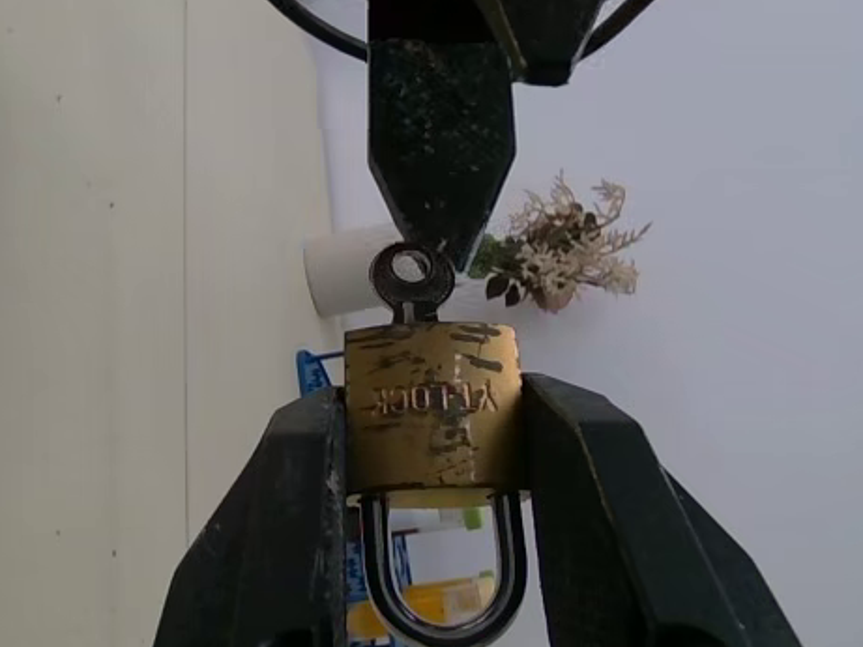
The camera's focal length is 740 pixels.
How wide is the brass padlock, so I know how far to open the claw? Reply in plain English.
It's about 0.9 in across.
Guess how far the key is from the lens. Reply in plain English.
I'd estimate 4.4 in.
